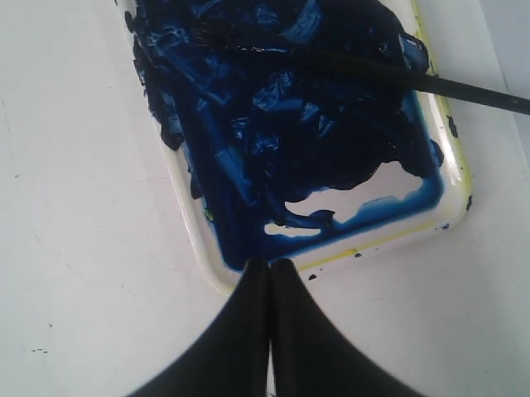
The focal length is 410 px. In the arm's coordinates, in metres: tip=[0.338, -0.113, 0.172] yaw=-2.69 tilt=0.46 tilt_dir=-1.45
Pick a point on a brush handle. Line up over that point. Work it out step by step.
Brush handle: at (326, 61)
Going straight down, the gripper lands at: (231, 244)
Gap right in the picture ≈ 0.065 m
Gap up in the picture ≈ 0.126 m
Picture right, in the arm's axes = (cos(yaw), sin(yaw)) = (cos(-2.69), sin(-2.69)) = (-0.900, -0.436)
Picture up, in the arm's axes = (-sin(yaw), cos(yaw)) = (0.436, -0.900)
Move = gap right * picture right + gap up * picture up = 0.065 * (-0.900, -0.436) + 0.126 * (0.436, -0.900) = (-0.004, -0.142) m
Goal = tip + move = (0.338, -0.113) + (-0.004, -0.142) = (0.334, -0.255) m
Length of the move = sqrt((-0.004)^2 + (-0.142)^2) = 0.142 m
Lined up already (within 0.02 m)? 0.142 >= 0.02, so no
